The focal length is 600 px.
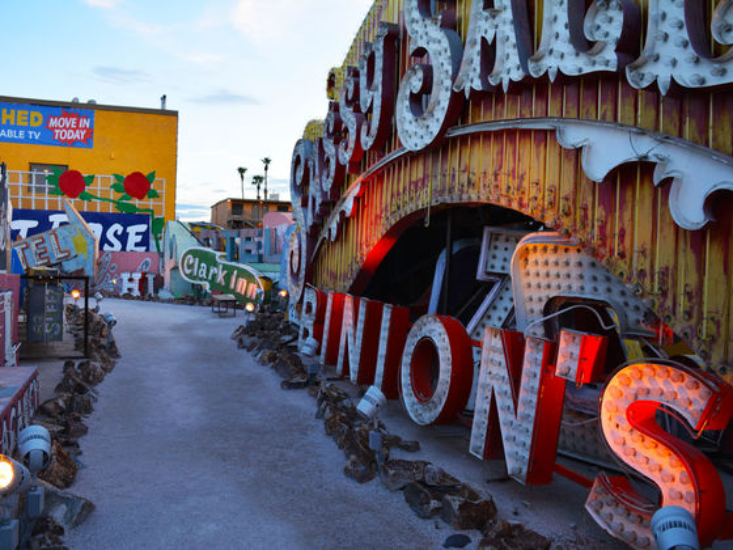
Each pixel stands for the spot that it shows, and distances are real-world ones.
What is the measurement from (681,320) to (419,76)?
209 inches

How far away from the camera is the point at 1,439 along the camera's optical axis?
6.06 metres

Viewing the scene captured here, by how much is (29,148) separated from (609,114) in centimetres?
4562

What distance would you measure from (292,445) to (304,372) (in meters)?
4.04

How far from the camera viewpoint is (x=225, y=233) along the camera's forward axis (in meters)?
38.2

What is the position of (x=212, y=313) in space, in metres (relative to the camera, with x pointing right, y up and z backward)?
(-6.30, -1.58, -24.50)

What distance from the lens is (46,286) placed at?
1413 cm

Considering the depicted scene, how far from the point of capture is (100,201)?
42.2 m

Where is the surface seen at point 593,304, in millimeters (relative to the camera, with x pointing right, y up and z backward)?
(2710, -352, -7279)

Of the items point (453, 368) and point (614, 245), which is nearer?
point (614, 245)

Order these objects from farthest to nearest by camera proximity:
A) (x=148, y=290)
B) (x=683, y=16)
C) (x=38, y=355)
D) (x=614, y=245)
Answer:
1. (x=148, y=290)
2. (x=38, y=355)
3. (x=614, y=245)
4. (x=683, y=16)

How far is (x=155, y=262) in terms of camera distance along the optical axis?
115ft

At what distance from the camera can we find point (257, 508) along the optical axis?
606 cm

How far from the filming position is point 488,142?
25.8ft

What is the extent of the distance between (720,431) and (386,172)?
663 cm

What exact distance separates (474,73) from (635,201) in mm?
2938

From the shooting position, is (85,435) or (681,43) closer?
(681,43)

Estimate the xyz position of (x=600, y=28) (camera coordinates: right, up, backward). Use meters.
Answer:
(2.13, 2.25, -5.55)

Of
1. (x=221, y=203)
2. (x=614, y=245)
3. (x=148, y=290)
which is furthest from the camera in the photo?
(x=221, y=203)

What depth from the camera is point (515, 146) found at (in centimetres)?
730

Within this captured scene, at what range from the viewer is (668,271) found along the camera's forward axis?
17.3 feet

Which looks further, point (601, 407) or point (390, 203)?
point (390, 203)

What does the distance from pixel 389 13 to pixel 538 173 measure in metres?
6.31
